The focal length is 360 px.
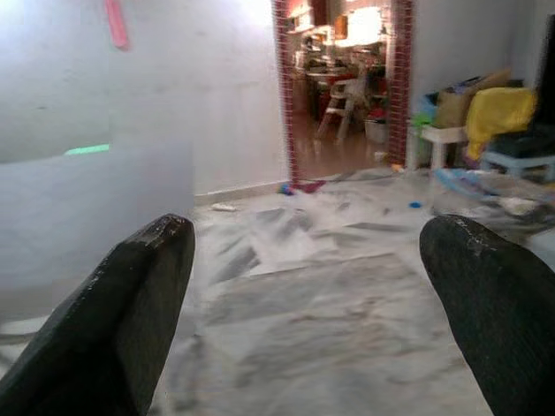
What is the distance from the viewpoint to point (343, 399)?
0.941m

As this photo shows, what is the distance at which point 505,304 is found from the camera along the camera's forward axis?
0.224ft

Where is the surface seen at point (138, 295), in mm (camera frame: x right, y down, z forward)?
(-25, 16, 65)

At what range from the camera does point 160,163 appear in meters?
0.858

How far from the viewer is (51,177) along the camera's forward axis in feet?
2.915

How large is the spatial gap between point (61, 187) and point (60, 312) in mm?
898

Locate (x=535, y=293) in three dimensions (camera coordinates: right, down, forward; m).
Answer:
(0.046, 0.015, 0.063)

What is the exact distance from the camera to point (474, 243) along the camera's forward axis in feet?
0.261

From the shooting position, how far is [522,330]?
0.065 metres

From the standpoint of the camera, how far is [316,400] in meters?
0.948

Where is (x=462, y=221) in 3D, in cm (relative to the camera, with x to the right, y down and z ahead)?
(4.9, 0.4, 9.4)

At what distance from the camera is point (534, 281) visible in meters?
0.065

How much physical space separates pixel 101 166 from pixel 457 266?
0.957m

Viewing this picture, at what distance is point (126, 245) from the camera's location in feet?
0.249
